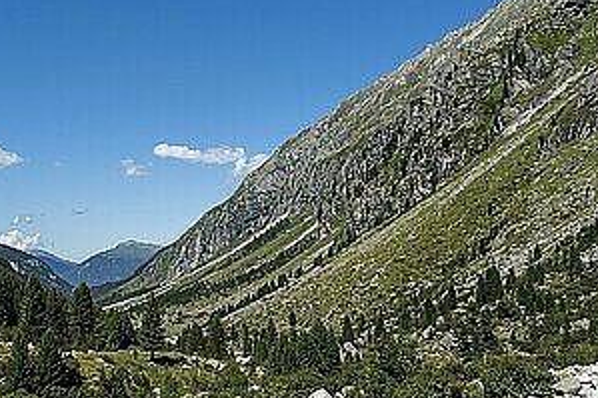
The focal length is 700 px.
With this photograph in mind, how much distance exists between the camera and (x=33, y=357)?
63818 mm

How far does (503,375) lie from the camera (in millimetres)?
46406

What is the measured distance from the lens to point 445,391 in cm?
4483

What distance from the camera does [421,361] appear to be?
65.0 meters

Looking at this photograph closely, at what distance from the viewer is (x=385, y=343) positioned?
243 ft

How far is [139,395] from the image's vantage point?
64.2 metres

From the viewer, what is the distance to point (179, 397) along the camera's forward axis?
64019 mm

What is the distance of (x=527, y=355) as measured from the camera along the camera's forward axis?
59.4 m

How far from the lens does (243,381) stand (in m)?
66.7
